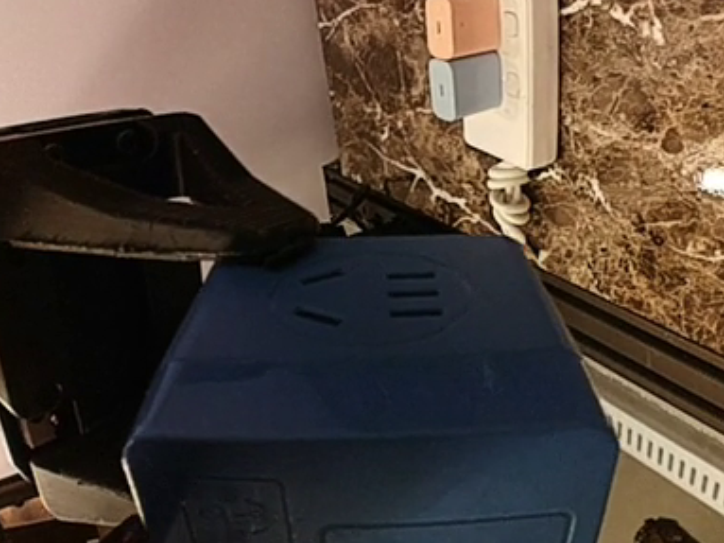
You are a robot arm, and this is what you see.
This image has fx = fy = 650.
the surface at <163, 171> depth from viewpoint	15.8 centimetres
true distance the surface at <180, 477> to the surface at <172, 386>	1.2 centimetres
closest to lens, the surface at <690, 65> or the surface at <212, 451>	the surface at <212, 451>
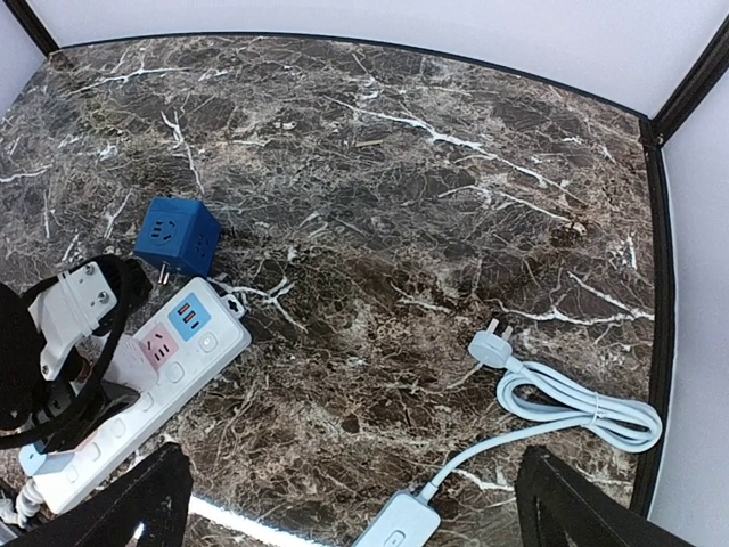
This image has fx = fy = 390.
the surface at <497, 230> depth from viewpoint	37.5 centimetres
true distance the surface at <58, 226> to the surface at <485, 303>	52.6 centimetres
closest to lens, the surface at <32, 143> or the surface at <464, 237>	the surface at <464, 237>
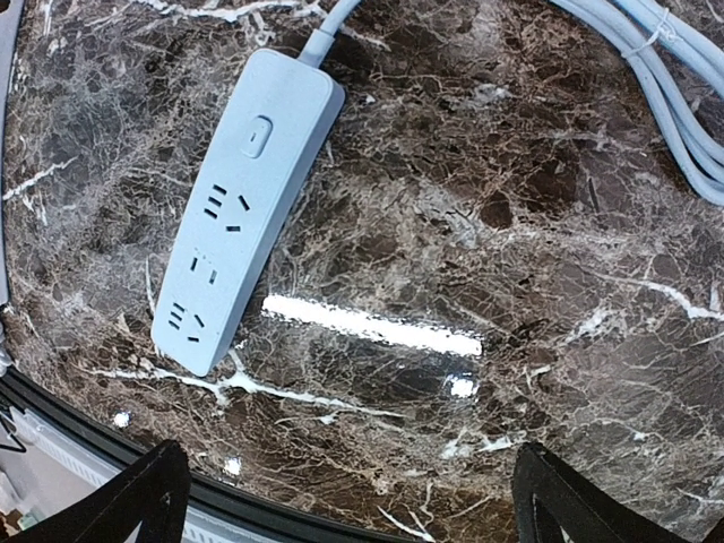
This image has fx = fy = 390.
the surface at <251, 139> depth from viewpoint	15.7 centimetres
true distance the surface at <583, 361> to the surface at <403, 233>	11.9 centimetres
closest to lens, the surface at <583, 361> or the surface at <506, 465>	the surface at <583, 361>
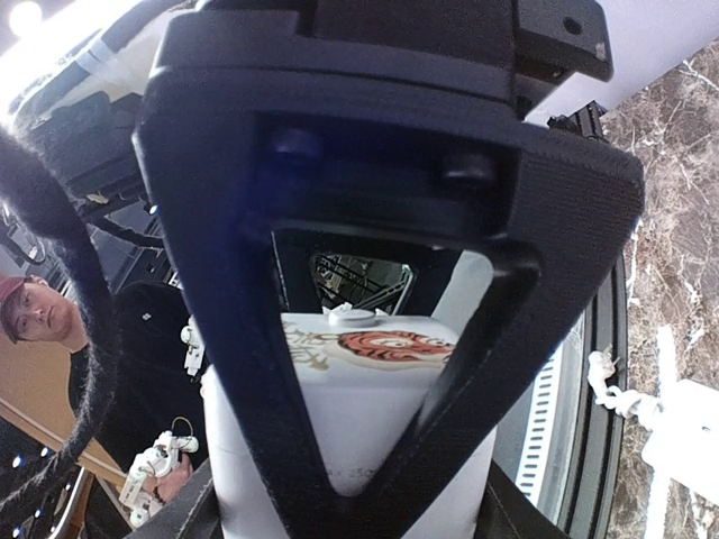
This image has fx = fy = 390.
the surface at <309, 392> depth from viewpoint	6.1 centimetres
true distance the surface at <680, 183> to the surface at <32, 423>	264.6 centimetres
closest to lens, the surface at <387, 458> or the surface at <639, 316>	the surface at <387, 458>
